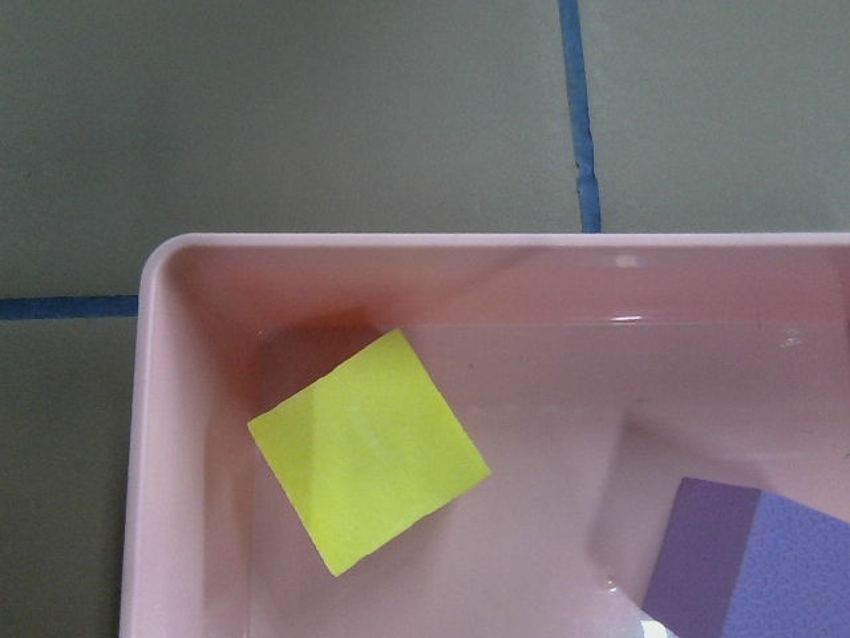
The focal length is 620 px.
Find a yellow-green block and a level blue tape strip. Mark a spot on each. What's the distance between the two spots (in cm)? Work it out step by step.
Yellow-green block: pixel (367, 451), depth ≈ 21.5 cm
Level blue tape strip: pixel (571, 27), depth ≈ 31.5 cm
Gap across the image ≈ 21.7 cm
Depth gap = 31.5 − 21.5 = 10.0 cm
Straight-line distance = √(gap across the image² + depth gap²) = √(21.7² + 10.0²) = 23.9 cm
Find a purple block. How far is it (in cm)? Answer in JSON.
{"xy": [753, 565], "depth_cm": 21.0}
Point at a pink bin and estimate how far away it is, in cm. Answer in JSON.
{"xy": [608, 366], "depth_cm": 28.2}
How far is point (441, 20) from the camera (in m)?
0.313
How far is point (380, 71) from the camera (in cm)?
30.7
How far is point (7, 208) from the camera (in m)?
0.288
